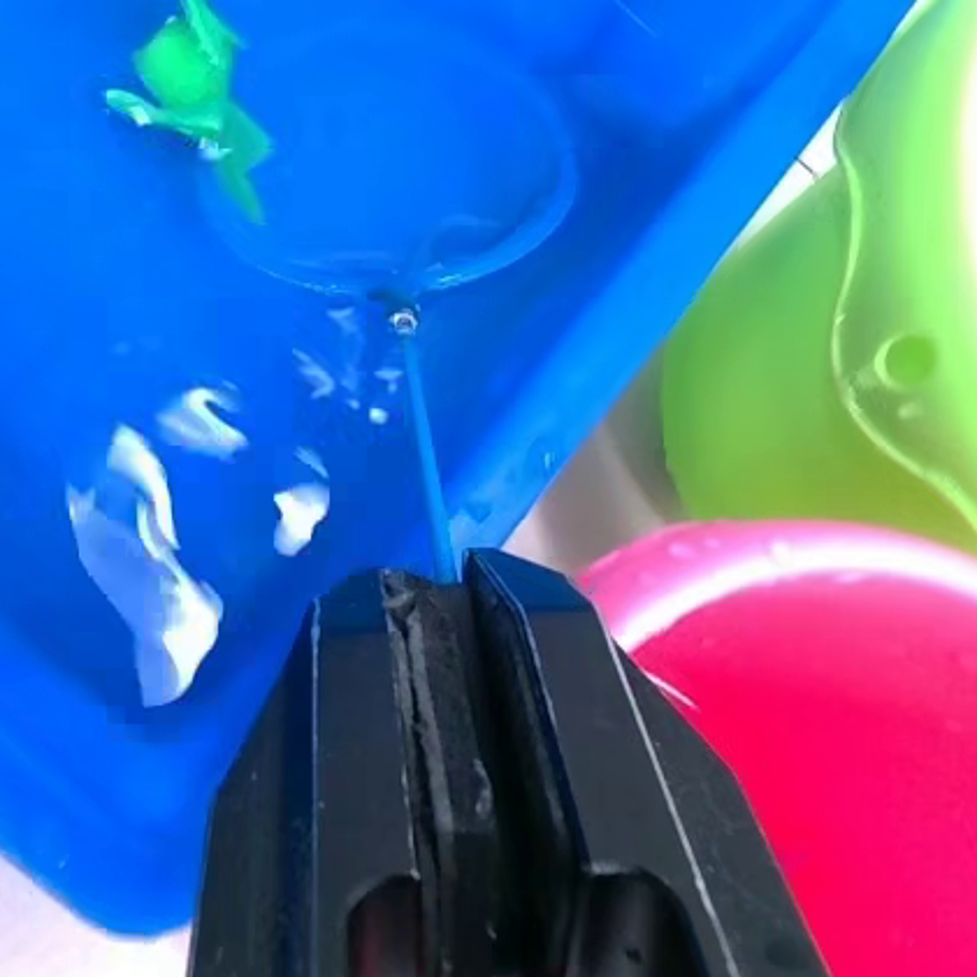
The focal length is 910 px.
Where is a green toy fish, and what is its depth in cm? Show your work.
Position in the image: (184, 63)
Edges: (145, 45), (271, 145)
Size in the image = sqrt((271 - 145)^2 + (145 - 45)^2) = 161 px
Actual size ≈ 3.1 cm
Distance = focal length * actual size / size in the image = 910 * 3.1 / 161 = 17.5 cm
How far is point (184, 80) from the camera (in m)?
0.181
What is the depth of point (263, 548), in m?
0.169
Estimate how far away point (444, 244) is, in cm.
19.0
